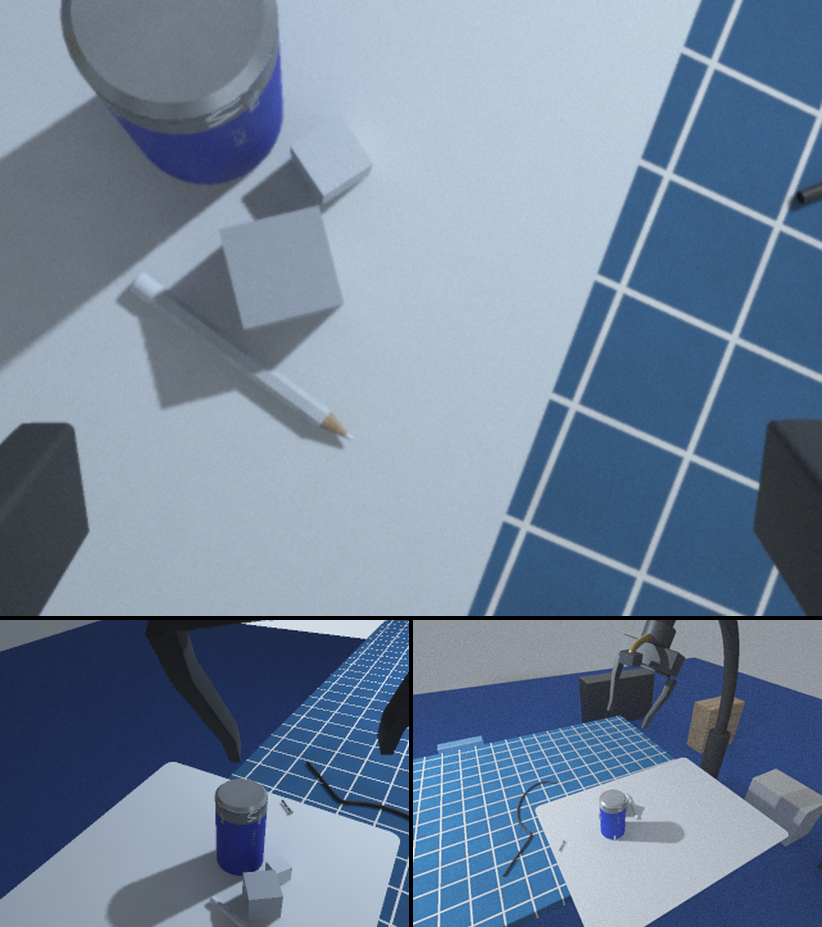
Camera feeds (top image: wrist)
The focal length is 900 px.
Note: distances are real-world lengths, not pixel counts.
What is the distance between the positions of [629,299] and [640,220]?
0.120 ft

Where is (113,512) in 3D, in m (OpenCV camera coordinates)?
(-0.126, 0.086, 0.381)

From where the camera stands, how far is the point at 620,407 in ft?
1.352

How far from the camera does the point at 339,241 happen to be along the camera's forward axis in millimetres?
398

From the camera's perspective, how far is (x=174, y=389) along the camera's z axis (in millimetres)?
387

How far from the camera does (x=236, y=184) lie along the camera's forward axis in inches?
15.49

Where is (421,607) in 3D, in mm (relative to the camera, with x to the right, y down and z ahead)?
(4, 130, 396)

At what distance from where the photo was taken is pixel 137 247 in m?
0.387

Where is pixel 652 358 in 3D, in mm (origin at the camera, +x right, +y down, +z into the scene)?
(110, 23, 415)

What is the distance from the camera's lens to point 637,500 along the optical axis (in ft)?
1.349

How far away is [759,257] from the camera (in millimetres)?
423

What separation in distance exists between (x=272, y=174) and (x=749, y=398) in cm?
24.0

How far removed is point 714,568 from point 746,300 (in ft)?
0.403

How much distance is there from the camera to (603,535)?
0.409 meters

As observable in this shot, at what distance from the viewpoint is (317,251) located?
35.6cm
